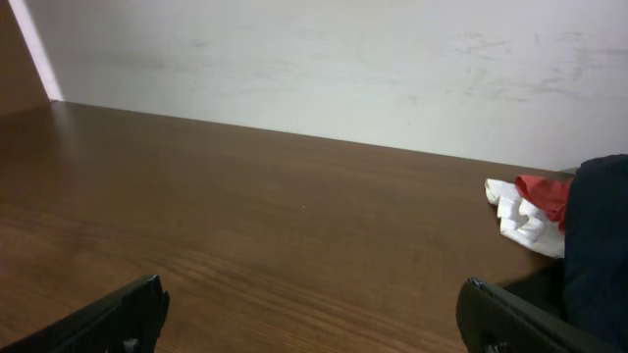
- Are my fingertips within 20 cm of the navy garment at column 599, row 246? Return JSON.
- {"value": false}
